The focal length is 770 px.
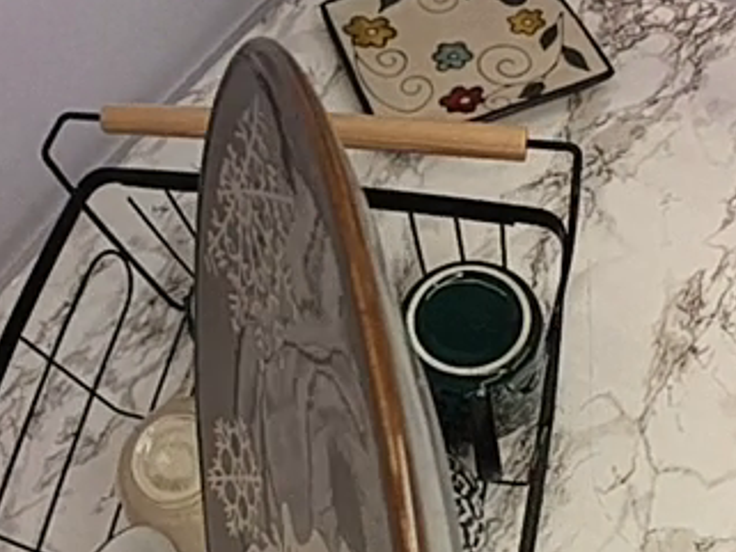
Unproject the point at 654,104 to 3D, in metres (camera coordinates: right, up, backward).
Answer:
(0.244, 0.145, -0.617)

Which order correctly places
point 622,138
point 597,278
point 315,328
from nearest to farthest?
point 315,328, point 597,278, point 622,138

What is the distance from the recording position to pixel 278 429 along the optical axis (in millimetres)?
202

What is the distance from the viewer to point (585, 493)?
1.548 ft

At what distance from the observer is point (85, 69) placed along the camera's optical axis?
2.087 ft

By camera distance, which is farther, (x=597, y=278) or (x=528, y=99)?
(x=528, y=99)

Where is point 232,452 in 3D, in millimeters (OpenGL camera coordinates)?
(-41, -54, -229)

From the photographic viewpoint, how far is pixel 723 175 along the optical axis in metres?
0.570

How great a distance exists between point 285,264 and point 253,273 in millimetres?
22

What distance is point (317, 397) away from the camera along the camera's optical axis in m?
0.180

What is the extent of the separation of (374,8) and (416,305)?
0.392 meters

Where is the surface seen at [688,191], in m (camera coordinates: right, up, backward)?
(0.252, 0.064, -0.569)

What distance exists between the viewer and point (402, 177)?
624mm

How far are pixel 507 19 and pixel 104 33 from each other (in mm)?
369

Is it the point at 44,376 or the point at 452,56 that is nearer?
the point at 44,376

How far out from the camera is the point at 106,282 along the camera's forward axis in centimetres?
62.2

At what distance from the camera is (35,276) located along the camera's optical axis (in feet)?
1.454

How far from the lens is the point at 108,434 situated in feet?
1.814

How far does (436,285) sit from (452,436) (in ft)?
0.301

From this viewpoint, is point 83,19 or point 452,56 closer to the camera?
point 83,19

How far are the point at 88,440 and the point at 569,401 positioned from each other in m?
0.351

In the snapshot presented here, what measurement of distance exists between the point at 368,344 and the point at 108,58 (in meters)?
0.641

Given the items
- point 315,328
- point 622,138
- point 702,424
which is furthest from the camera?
point 622,138
